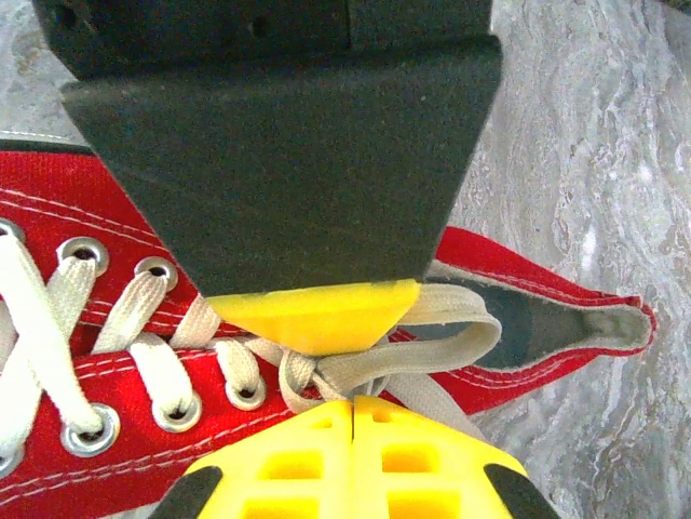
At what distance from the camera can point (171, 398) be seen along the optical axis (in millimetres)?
85

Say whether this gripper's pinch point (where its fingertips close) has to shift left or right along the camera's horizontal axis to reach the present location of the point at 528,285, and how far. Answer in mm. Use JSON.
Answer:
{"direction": "right", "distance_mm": 56}

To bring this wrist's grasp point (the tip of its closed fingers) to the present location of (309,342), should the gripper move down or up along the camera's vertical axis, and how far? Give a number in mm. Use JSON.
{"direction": "up", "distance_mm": 19}

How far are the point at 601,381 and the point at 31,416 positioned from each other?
26.1 centimetres

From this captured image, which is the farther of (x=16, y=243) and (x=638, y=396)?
(x=638, y=396)

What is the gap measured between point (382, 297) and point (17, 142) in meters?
0.092

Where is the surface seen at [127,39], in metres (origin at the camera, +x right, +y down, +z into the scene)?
(-0.023, -0.023, 0.044)

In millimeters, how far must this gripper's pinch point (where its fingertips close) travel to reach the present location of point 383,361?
15

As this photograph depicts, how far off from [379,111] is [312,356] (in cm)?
6.2

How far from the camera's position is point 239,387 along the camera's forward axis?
92 mm

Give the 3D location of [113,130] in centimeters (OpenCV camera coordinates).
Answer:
(-2.7, -1.5, 4.8)

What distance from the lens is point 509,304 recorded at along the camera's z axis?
127 mm

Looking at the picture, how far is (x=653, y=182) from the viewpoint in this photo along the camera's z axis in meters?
0.318

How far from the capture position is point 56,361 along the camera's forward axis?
0.253ft

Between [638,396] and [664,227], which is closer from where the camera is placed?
[638,396]

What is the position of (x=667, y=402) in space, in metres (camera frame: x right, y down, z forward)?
(0.205, 0.091, 0.267)

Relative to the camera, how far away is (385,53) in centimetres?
4.4

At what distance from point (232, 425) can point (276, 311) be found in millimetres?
38

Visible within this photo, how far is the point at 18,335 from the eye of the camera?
7.9cm

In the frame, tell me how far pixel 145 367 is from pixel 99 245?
0.100 feet

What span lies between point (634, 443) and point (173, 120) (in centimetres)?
29.4

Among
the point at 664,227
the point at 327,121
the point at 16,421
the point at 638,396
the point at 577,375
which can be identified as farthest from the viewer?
the point at 664,227

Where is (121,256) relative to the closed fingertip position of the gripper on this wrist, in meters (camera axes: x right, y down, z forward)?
(-0.053, -0.036, 0.003)

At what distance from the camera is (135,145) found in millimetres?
49

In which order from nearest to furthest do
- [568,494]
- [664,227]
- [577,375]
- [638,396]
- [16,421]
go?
[16,421]
[568,494]
[577,375]
[638,396]
[664,227]

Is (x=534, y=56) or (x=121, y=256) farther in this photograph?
(x=534, y=56)

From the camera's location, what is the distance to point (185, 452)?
86 mm
